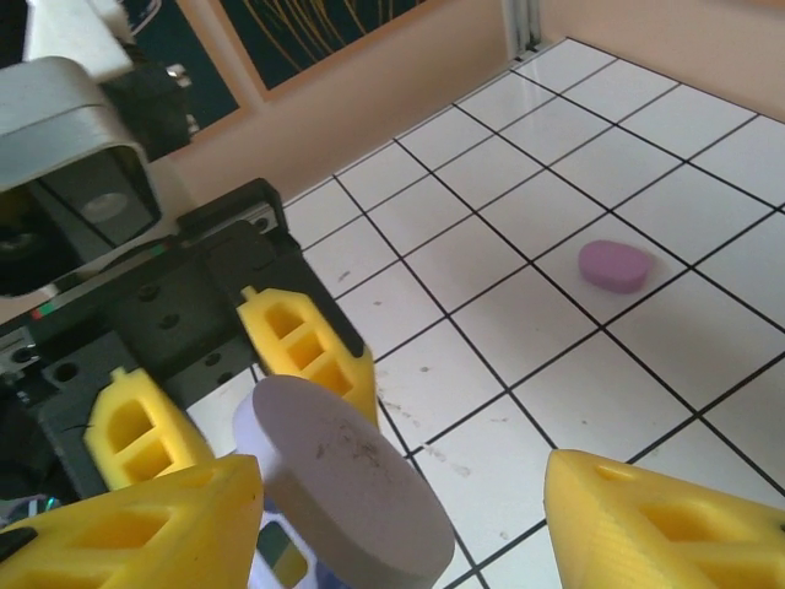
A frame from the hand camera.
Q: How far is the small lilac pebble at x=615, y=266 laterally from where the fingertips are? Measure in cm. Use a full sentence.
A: The TCP must translate sideways to align with the small lilac pebble at x=615, y=266, by 19.5 cm right.
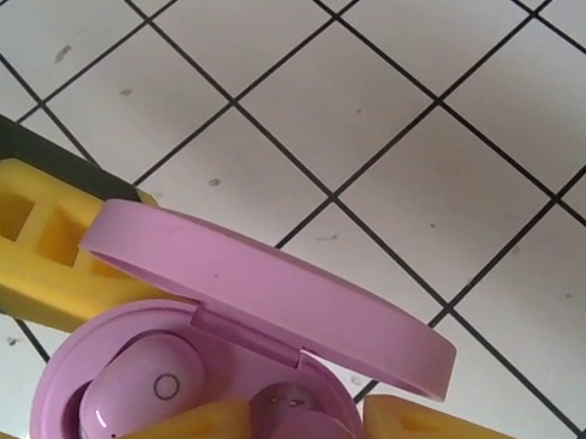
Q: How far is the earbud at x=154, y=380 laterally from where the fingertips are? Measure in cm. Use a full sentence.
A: The TCP must translate sideways to align with the earbud at x=154, y=380, by 2.4 cm left.
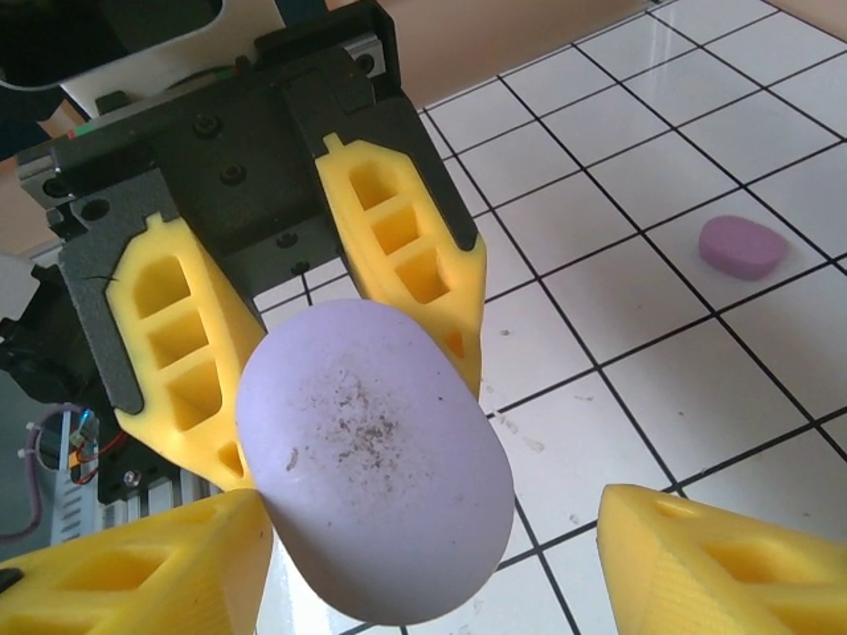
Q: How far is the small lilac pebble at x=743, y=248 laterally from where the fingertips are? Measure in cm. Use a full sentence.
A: The TCP must translate sideways to align with the small lilac pebble at x=743, y=248, by 24.3 cm right.
